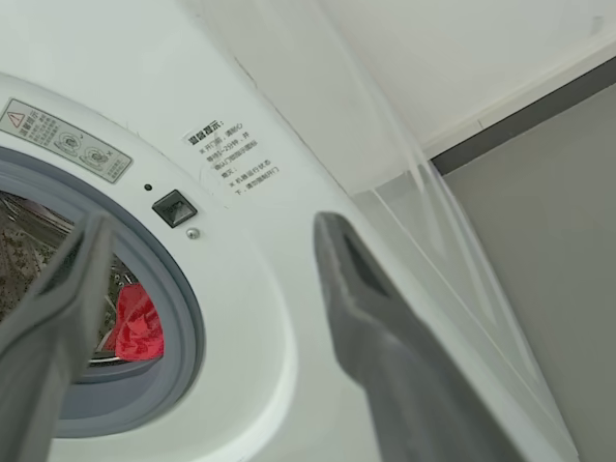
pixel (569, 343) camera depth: 0.662 m.
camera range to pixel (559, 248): 0.757 m.
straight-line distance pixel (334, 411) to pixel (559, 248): 0.468 m.
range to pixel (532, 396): 0.507 m.
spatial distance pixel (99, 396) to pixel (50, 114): 0.333 m.
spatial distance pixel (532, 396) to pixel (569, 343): 0.185 m.
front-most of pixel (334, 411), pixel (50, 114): Pixel (50, 114).
